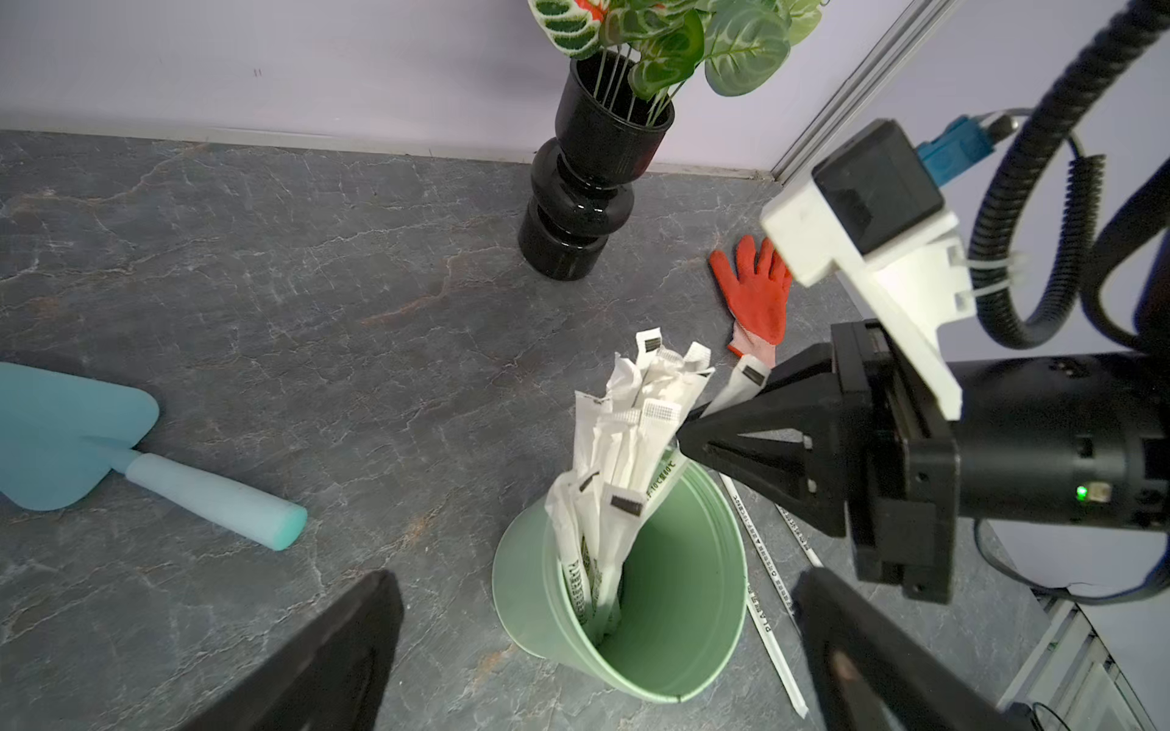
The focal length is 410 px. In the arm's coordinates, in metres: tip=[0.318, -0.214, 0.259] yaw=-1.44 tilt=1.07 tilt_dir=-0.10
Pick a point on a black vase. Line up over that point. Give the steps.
Black vase: pixel (588, 189)
Going straight down, the gripper lands at: (458, 620)
Error right in the picture ≈ 0.047 m
Error up in the picture ≈ 0.296 m
Picture right, in the arm's axes = (cos(yaw), sin(yaw)) = (cos(-1.44), sin(-1.44)) = (0.130, -0.991)
Picture up, in the arm's axes = (-sin(yaw), cos(yaw)) = (0.991, 0.130)
Move = error right · picture right + error up · picture up = 0.047 · (0.130, -0.991) + 0.296 · (0.991, 0.130) = (0.299, -0.008) m
New position = tip + move = (0.318, -0.214) + (0.299, -0.008) = (0.617, -0.222) m
Length of the move = √(0.299² + (-0.008)²) = 0.299 m
Lined up before moving (within 0.02 m)? 0.299 ≥ 0.02, so no
